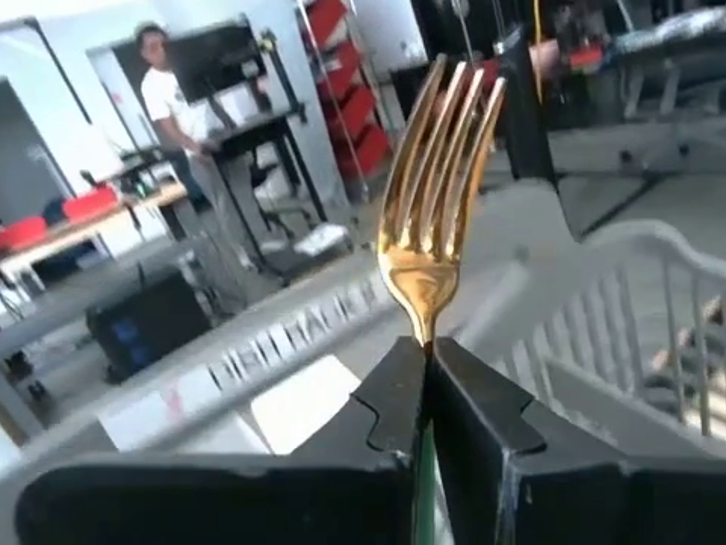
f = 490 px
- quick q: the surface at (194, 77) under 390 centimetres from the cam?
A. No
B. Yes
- B.
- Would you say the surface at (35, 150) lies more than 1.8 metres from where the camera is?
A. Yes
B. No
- A.
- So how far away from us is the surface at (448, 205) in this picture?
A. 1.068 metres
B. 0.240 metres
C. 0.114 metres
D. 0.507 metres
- C.
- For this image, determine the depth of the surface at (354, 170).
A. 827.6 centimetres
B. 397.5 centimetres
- B.
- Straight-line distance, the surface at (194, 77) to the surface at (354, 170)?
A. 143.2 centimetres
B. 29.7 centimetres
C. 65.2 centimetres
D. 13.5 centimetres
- A.
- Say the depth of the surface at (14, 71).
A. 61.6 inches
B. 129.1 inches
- B.
